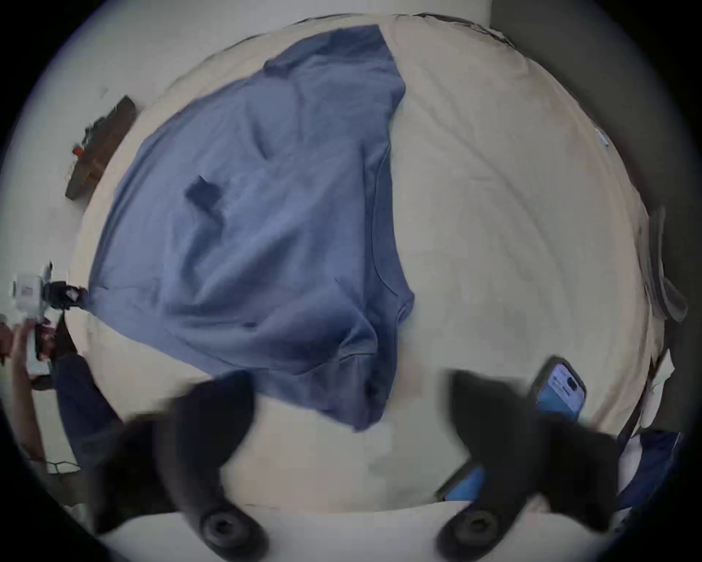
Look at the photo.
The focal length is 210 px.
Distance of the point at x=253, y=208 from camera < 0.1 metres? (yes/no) No
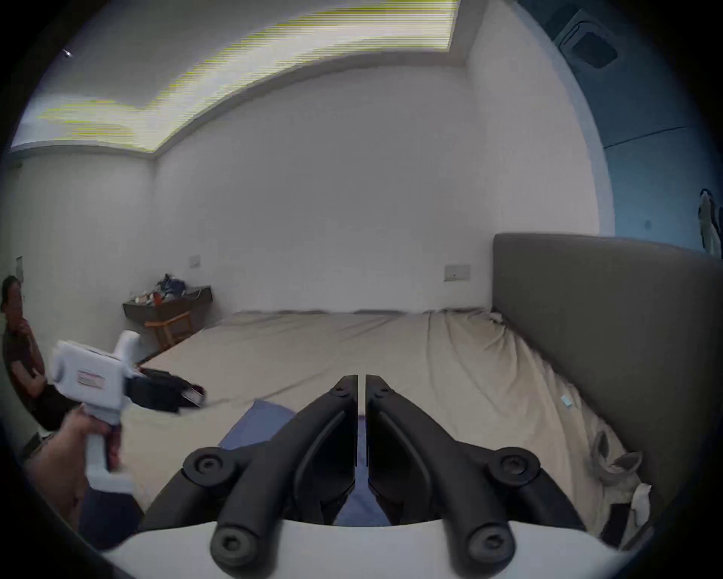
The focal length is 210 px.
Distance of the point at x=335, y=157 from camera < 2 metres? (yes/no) Yes
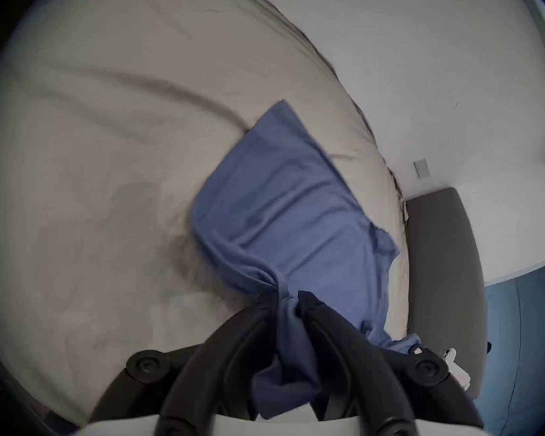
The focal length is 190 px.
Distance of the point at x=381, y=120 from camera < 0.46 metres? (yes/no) No
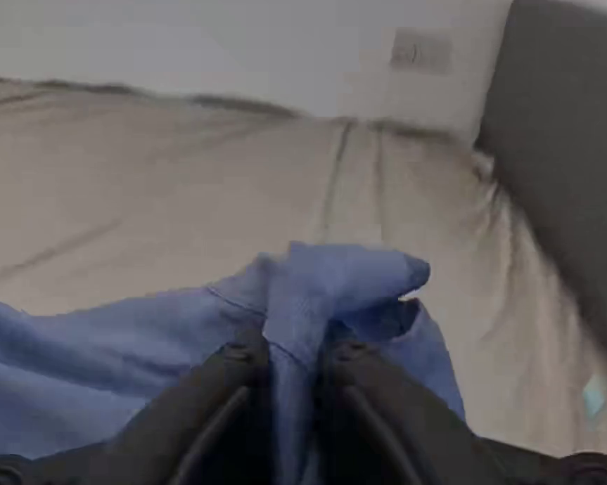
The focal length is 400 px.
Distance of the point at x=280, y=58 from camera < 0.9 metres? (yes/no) No
